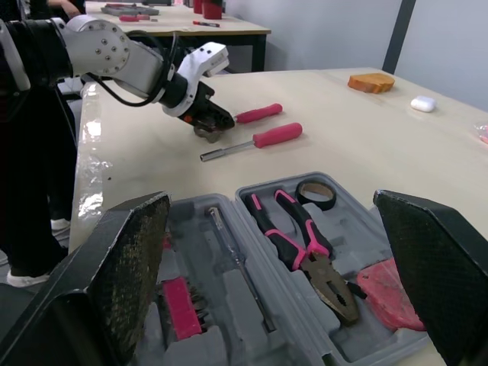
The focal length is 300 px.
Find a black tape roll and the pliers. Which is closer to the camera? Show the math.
Black tape roll: at (317, 187), depth ≈ 33.3 cm
Pliers: at (313, 259), depth ≈ 25.0 cm
Compare the depths: 25.0 < 33.3
Answer: pliers
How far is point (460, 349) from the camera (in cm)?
6.3
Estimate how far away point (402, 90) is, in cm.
70.5
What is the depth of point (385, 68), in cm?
84.7
